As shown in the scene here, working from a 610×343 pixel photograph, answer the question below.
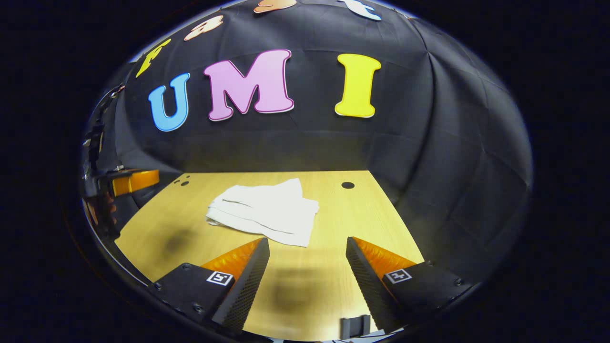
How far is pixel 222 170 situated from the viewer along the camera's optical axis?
0.740m

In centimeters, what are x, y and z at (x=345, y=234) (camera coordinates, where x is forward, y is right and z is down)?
(39.3, 11.1, 19.1)

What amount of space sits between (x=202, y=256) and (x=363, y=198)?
0.586 m

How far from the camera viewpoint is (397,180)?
70.2cm

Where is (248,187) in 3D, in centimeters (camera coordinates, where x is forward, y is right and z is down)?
(58.0, -23.2, 5.5)

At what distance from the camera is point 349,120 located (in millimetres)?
570

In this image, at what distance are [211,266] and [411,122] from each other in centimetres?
80.0

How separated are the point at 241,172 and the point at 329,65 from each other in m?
0.692

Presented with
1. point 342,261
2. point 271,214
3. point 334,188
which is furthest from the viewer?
point 334,188

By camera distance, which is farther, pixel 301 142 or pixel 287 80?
pixel 301 142

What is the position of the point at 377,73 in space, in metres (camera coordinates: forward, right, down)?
(0.425, 0.283, -0.456)

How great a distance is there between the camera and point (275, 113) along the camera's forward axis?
553 mm

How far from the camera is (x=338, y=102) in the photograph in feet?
1.710

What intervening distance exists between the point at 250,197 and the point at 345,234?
33.7 cm

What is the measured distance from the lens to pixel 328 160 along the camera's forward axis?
2.295 feet

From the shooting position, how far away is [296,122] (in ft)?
1.906

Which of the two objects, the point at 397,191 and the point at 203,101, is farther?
the point at 397,191

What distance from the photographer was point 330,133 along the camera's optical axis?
0.610 metres

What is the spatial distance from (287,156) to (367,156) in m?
0.376

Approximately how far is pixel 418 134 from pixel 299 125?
562mm

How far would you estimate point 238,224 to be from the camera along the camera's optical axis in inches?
15.44

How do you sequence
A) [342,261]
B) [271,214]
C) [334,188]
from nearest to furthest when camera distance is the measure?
[342,261], [271,214], [334,188]

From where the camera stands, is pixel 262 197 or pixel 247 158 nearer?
pixel 262 197
